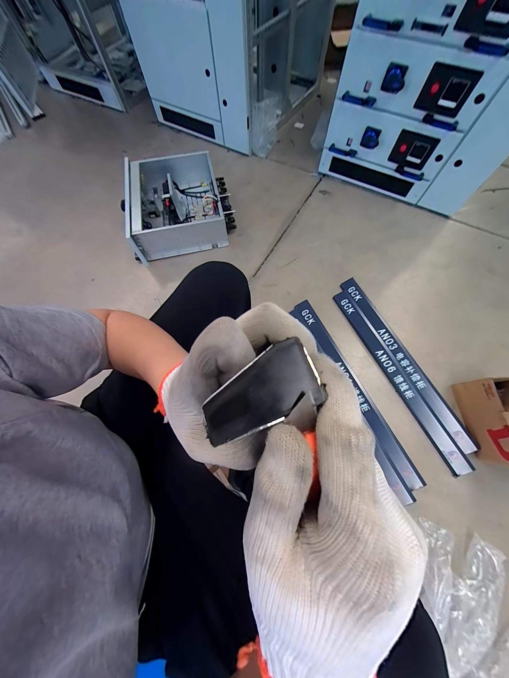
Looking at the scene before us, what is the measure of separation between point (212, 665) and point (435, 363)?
109.9 centimetres

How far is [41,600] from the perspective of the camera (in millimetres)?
172

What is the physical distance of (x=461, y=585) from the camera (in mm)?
673

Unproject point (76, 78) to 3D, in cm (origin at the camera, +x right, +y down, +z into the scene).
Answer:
(-129.9, -189.6, 159.3)

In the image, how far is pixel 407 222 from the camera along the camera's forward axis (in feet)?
4.084

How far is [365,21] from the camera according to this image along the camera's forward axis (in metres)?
0.859

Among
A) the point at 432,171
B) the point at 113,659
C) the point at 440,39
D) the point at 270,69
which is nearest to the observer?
the point at 113,659

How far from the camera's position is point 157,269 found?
1160 mm

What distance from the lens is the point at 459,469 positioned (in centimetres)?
76.6

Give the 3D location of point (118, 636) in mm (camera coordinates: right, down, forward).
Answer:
(-131, 286, 211)

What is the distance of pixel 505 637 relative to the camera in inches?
25.52

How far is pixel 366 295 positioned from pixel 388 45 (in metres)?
0.991

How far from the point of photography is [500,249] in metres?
1.177

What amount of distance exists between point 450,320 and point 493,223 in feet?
2.474

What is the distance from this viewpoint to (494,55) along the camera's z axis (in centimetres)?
78.9

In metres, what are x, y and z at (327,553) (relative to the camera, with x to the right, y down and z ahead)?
(0.030, 0.089, 0.091)

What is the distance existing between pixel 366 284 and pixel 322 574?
118.1 centimetres

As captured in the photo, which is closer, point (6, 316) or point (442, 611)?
point (6, 316)

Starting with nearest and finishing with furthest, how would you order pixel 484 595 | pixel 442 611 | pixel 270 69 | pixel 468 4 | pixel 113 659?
pixel 113 659
pixel 442 611
pixel 484 595
pixel 468 4
pixel 270 69

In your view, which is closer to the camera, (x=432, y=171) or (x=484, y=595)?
(x=484, y=595)

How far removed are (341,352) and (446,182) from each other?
107.6 centimetres

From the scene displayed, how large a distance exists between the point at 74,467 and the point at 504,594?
1.276 m

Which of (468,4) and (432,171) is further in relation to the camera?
(432,171)
